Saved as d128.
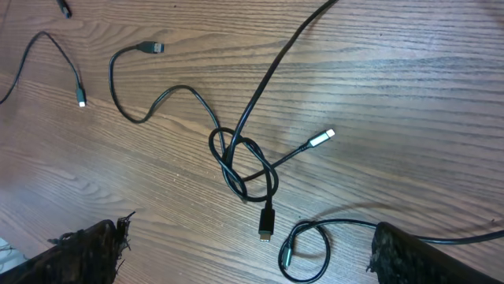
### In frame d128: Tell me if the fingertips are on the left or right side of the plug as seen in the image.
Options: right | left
right

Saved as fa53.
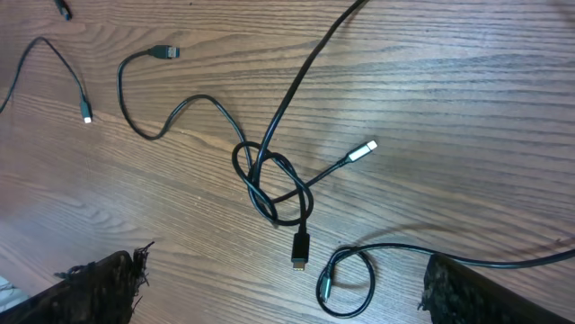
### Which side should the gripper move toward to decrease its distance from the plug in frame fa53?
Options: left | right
left

